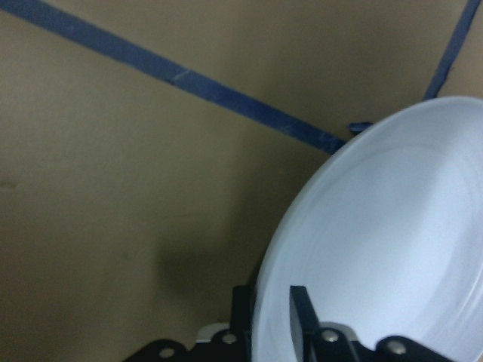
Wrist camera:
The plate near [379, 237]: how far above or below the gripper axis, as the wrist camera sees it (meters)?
up: 0.022

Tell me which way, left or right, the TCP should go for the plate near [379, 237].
right

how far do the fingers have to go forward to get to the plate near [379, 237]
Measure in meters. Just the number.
0.040

